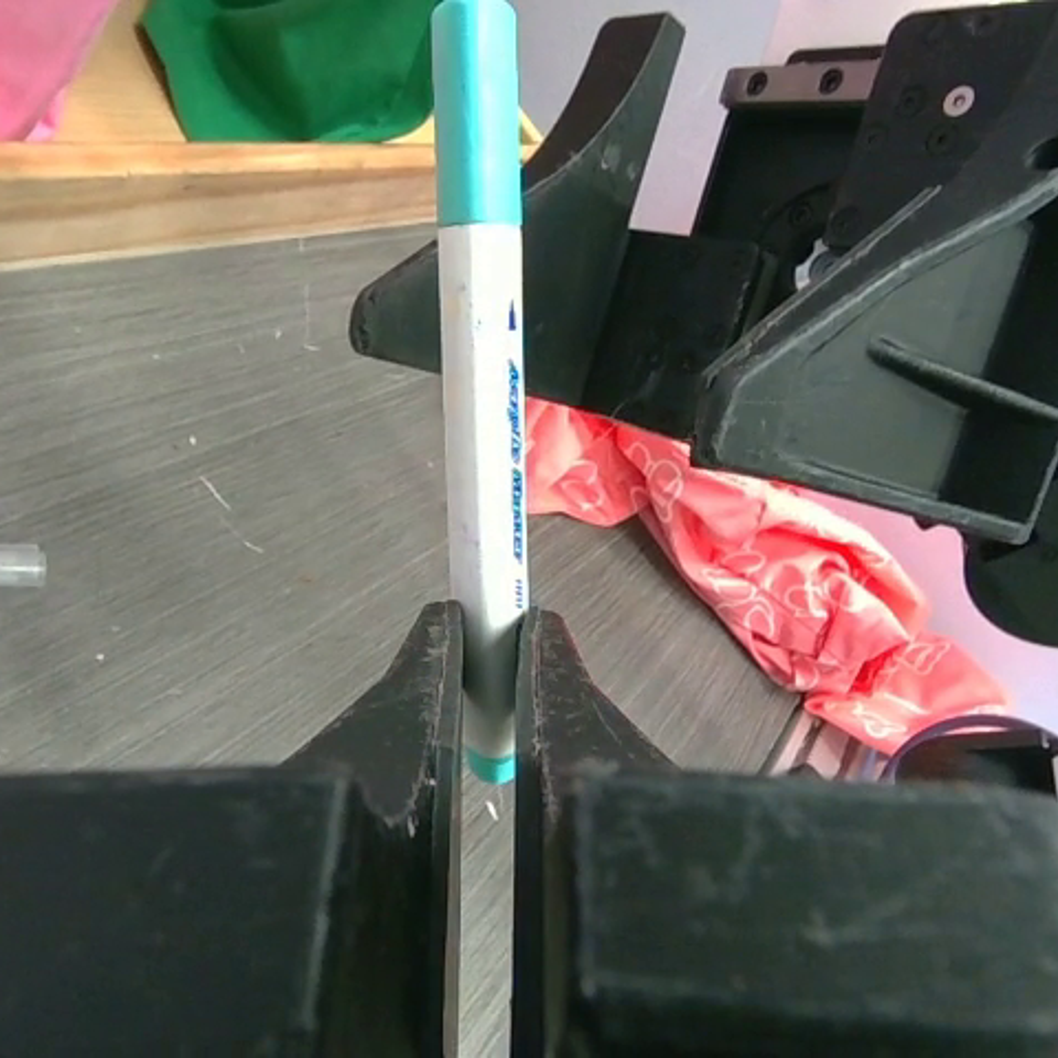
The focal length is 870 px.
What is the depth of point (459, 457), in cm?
13.3
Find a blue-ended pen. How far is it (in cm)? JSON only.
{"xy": [492, 435], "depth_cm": 13.2}
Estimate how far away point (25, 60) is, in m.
0.299
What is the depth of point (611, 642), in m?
0.461
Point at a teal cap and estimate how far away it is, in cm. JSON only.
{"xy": [488, 181], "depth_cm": 12.3}
